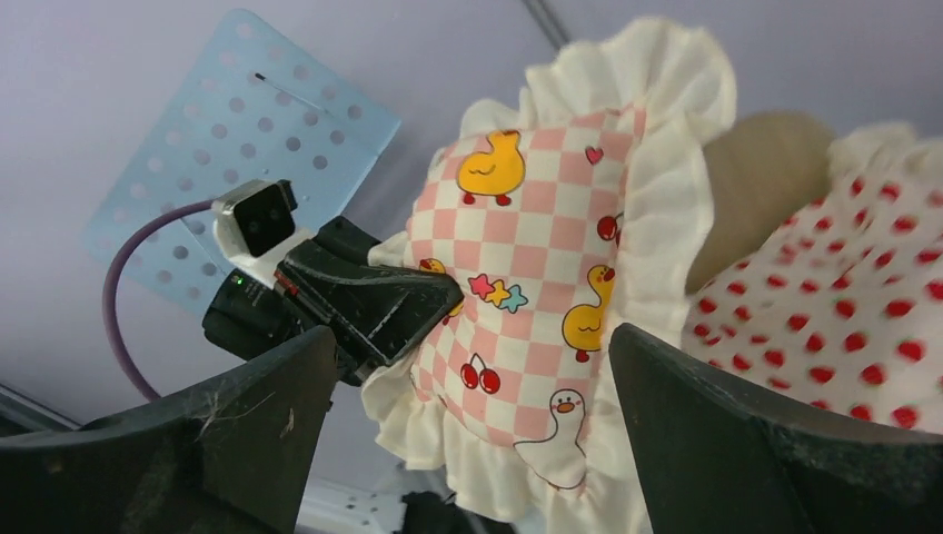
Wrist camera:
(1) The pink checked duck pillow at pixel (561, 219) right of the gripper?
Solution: Yes
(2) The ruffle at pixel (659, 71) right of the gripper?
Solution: Yes
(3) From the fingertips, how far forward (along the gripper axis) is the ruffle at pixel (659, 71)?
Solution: 150 mm.
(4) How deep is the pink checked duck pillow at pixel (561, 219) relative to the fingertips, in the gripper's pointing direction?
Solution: Around 91 mm forward.
